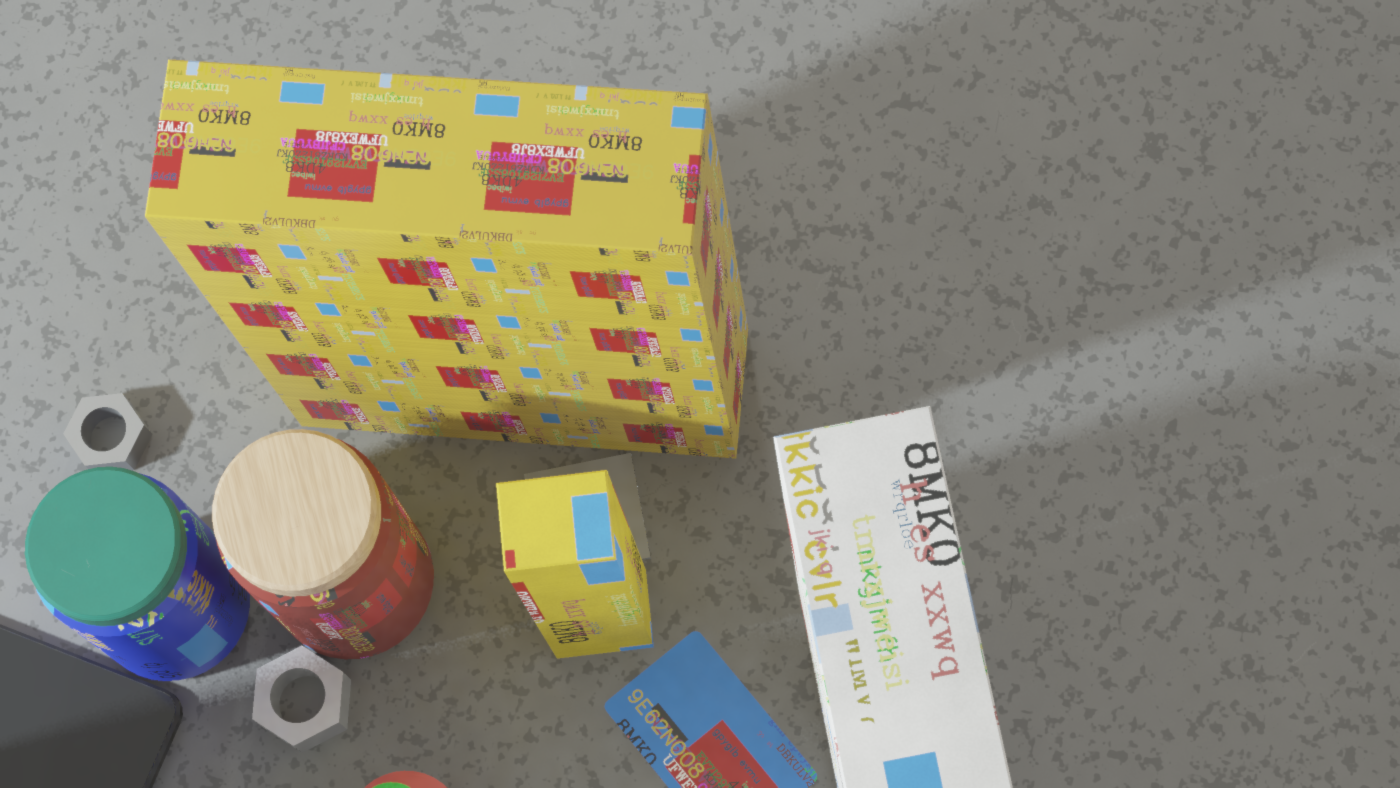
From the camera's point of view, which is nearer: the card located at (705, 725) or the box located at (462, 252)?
box

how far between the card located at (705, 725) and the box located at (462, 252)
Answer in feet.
1.0

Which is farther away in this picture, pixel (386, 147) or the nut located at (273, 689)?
nut located at (273, 689)

